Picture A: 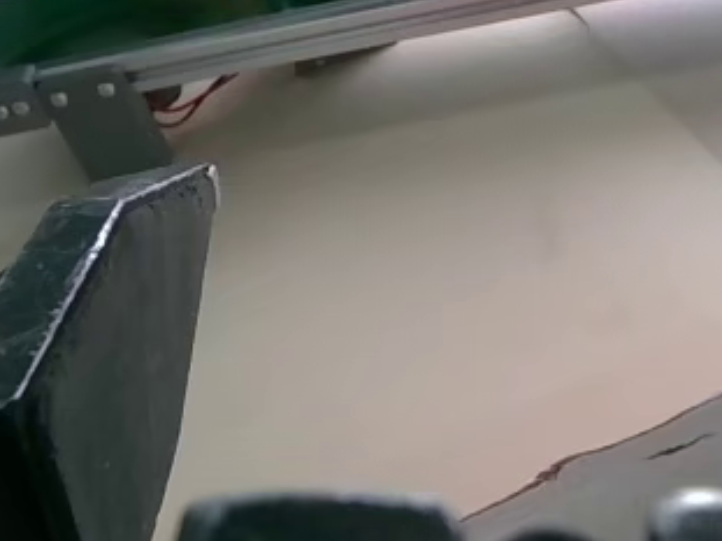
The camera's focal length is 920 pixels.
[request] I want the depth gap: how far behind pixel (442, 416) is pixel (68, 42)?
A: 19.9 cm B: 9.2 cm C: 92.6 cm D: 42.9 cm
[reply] B
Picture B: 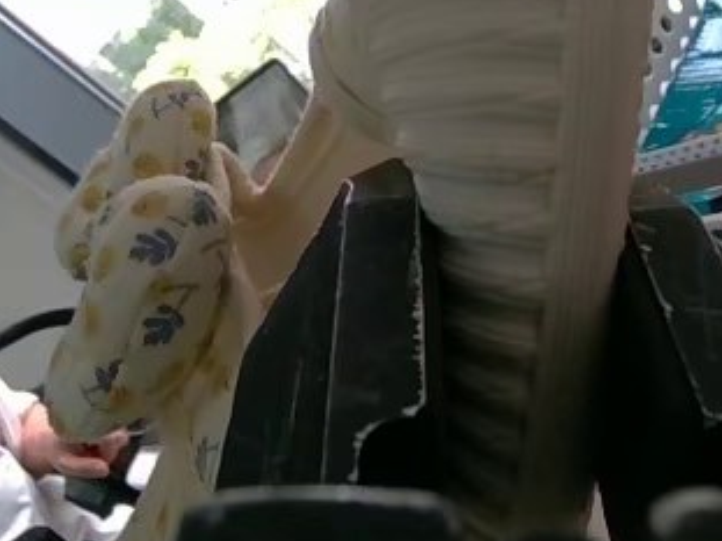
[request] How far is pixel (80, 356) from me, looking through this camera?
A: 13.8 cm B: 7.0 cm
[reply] A
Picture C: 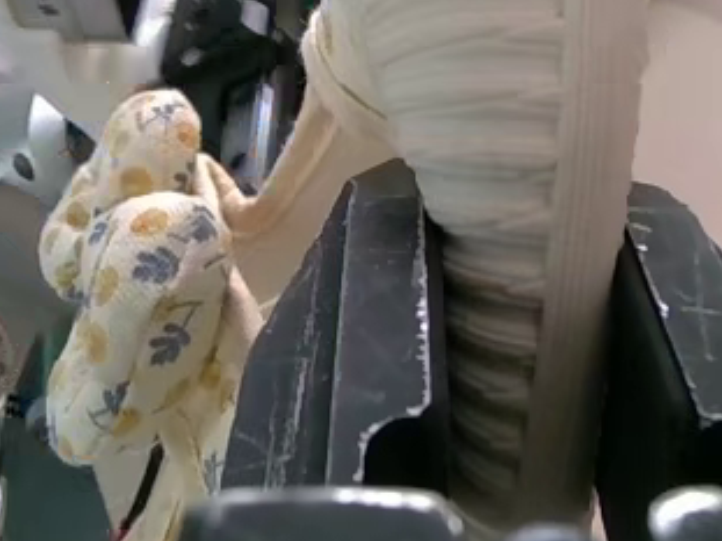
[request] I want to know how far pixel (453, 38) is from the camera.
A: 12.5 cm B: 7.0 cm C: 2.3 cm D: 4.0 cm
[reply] B
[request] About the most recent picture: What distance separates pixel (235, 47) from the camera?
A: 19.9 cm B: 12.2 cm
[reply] A
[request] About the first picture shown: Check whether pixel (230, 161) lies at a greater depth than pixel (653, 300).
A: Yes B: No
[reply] A
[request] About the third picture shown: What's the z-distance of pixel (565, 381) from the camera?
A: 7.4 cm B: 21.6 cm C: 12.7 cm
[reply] A
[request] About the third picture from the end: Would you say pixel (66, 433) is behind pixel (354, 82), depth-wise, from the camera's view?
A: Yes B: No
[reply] B
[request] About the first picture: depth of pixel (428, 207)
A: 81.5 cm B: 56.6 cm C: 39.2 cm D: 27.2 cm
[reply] C
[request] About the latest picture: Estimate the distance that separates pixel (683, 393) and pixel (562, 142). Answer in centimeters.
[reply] 2.0 cm
